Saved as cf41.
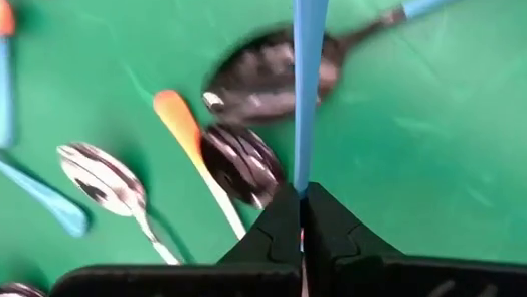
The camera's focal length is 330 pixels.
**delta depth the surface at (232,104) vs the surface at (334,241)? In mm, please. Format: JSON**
{"result_mm": 85}

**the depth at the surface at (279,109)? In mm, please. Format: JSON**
{"result_mm": 154}

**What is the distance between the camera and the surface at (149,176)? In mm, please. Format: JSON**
{"result_mm": 198}

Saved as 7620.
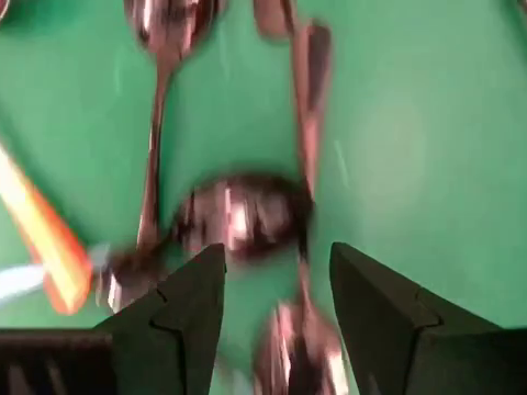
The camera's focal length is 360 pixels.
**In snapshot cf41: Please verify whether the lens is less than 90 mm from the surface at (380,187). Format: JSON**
{"result": false}

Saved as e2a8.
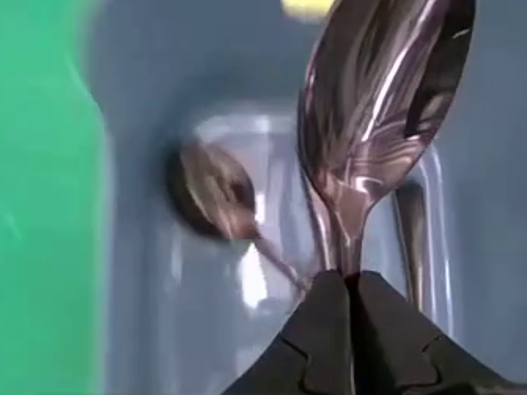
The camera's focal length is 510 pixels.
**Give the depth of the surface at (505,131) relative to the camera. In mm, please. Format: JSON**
{"result_mm": 221}

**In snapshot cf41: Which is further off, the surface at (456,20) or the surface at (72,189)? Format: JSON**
{"result": "surface at (72,189)"}

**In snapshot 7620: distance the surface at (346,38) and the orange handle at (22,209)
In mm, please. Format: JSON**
{"result_mm": 161}

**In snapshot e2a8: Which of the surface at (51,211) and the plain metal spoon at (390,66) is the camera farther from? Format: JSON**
{"result": "surface at (51,211)"}

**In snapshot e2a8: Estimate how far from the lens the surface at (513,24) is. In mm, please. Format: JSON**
{"result_mm": 185}

